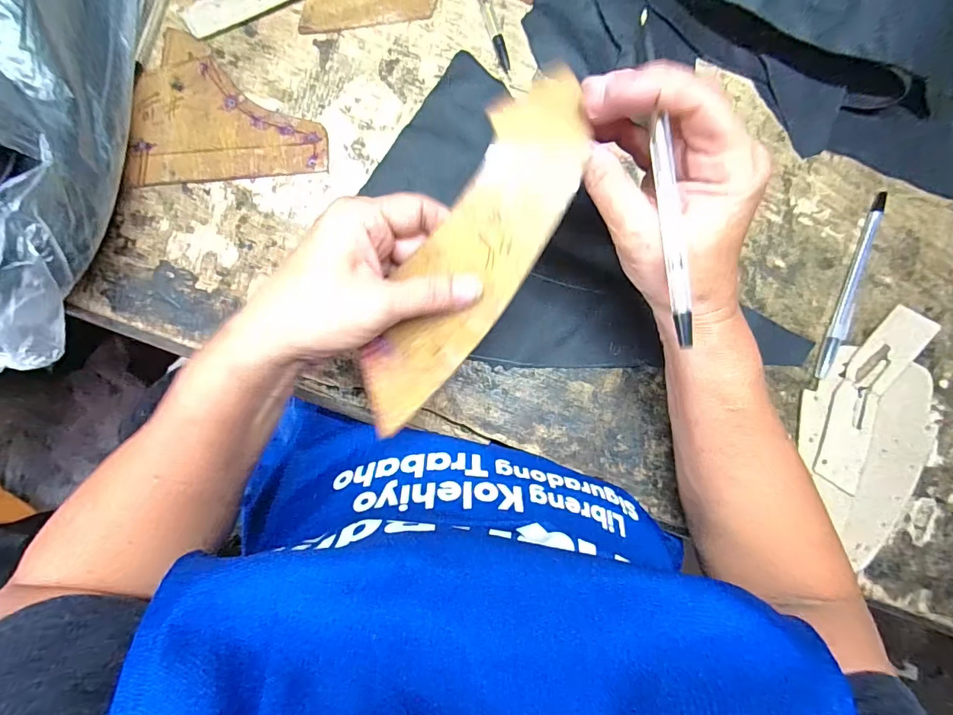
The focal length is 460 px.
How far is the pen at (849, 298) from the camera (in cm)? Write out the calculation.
Edge pixels: (886, 192), (821, 380)
True span across the line of sight ≈ 14.8 cm
Apparent span = √((886 - 821)² + (380 - 192)²) = 199 px
Depth = focal length × true span / apparent span = 460 × 14.8 / 199 = 34.2 cm
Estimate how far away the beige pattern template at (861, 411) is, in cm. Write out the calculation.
Edge pixels: (913, 310), (825, 480)
True span across the line of sight ≈ 14.3 cm
Apparent span = √((913 - 825)² + (480 - 310)²) = 191 px
Depth = focal length × true span / apparent span = 460 × 14.3 / 191 = 34.4 cm
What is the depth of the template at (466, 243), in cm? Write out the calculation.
Edge pixels: (576, 78), (374, 422)
True span across the line of sight ≈ 20.4 cm
Apparent span = √((576 - 374)² + (422 - 78)²) = 399 px
Depth = focal length × true span / apparent span = 460 × 20.4 / 399 = 23.5 cm
